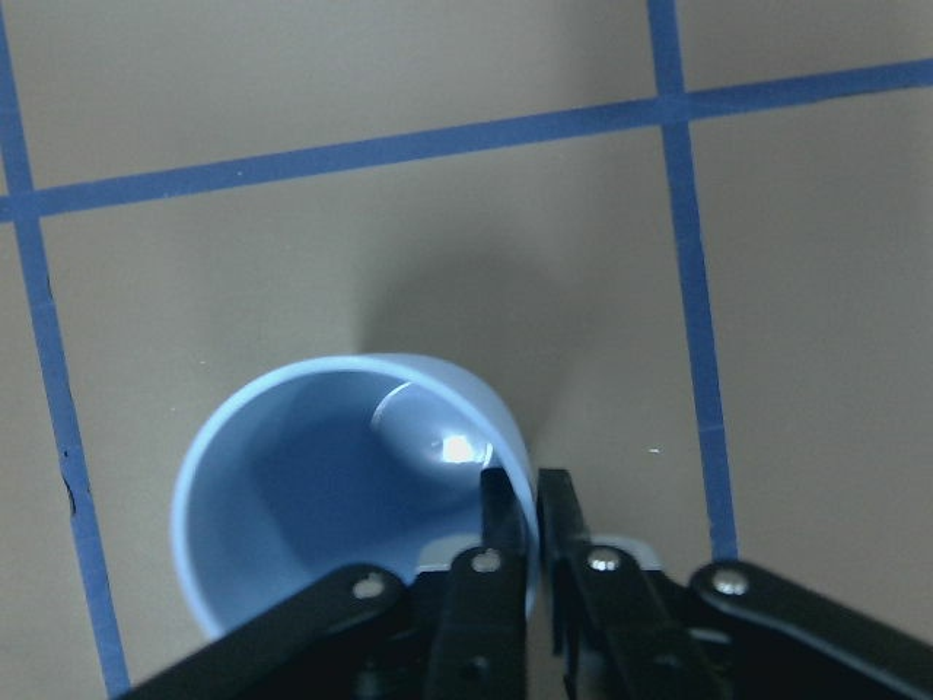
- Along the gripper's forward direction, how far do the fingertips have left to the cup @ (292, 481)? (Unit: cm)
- 4.0 centimetres.
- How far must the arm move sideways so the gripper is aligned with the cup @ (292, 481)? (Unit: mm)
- 68 millimetres to the left, approximately.
